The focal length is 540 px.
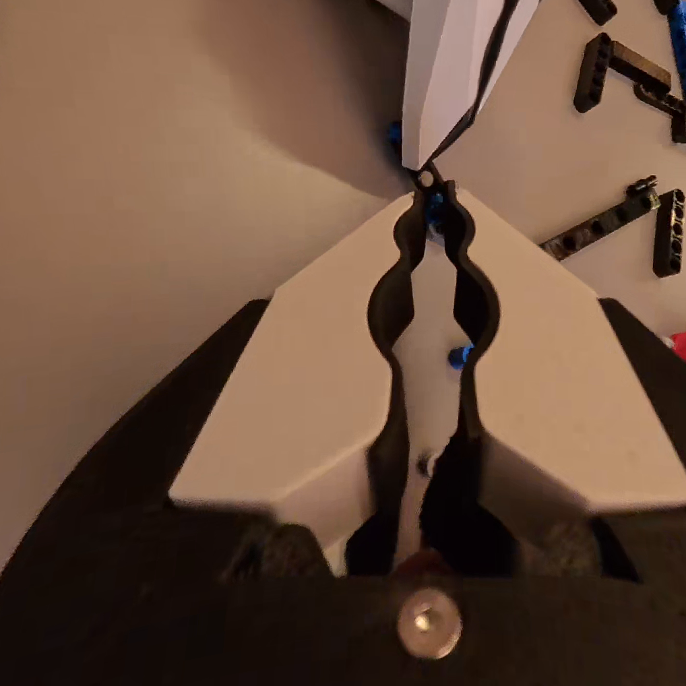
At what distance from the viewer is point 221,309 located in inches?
5.64

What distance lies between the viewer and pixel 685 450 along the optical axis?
2.62 inches

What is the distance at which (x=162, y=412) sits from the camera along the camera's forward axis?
0.082 metres

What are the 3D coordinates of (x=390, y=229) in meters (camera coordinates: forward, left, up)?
(0.110, -0.011, 0.025)

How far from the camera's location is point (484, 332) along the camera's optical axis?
97 millimetres

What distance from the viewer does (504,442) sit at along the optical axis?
7.1 centimetres

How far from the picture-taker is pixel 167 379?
0.282ft

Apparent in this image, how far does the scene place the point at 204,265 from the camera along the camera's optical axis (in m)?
0.143

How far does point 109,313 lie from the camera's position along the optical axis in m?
0.135

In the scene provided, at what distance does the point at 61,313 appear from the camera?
5.20 inches
